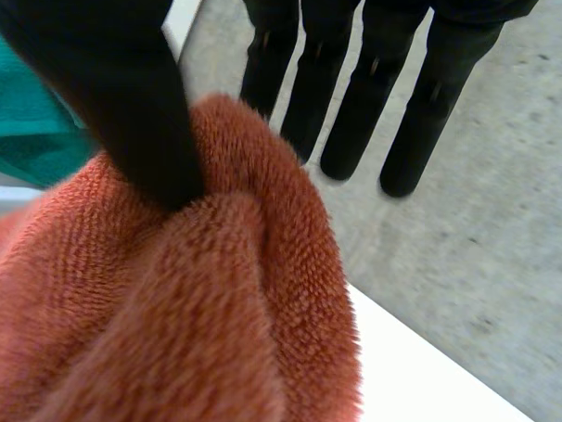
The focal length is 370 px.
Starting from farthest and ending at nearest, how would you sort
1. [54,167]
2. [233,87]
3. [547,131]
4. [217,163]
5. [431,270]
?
[233,87], [431,270], [547,131], [54,167], [217,163]

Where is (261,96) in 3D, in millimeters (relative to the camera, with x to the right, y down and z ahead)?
(-8, -44, 139)

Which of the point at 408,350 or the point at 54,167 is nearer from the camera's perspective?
the point at 54,167

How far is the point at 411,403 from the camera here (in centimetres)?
45.3

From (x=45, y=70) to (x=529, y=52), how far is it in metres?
0.616

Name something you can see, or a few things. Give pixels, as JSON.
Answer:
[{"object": "towel", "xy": [165, 331]}]

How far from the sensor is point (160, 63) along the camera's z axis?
0.060 metres

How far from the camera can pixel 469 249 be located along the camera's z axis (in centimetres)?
54.3

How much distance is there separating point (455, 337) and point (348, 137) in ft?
1.728

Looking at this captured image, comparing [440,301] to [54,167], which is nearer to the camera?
[54,167]

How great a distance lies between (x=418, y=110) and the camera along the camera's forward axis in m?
0.121

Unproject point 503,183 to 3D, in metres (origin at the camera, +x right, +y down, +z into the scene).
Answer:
(0.315, -0.039, 0.520)

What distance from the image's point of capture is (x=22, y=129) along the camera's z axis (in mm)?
357

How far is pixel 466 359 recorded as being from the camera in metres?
0.547

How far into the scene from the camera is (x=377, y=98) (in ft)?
0.432

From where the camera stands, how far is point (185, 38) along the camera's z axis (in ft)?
2.678

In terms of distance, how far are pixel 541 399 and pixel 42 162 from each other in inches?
27.47

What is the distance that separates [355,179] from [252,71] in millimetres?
512
